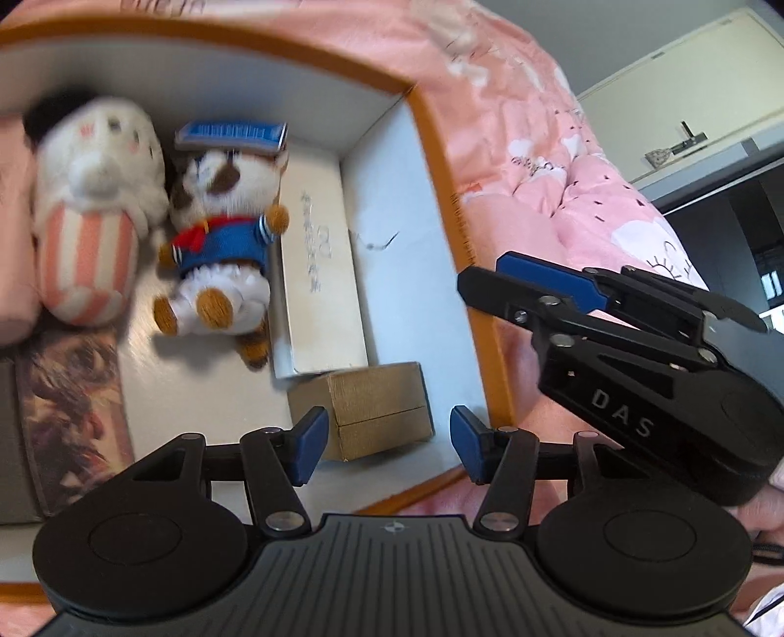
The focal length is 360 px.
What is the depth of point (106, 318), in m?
0.120
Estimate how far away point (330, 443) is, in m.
0.165
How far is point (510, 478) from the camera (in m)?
0.073
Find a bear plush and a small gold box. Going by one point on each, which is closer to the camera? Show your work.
Bear plush: pixel (227, 215), depth ≈ 15.3 cm
Small gold box: pixel (377, 407), depth ≈ 17.3 cm
Compare the depths: 15.3 < 17.3
Answer: bear plush
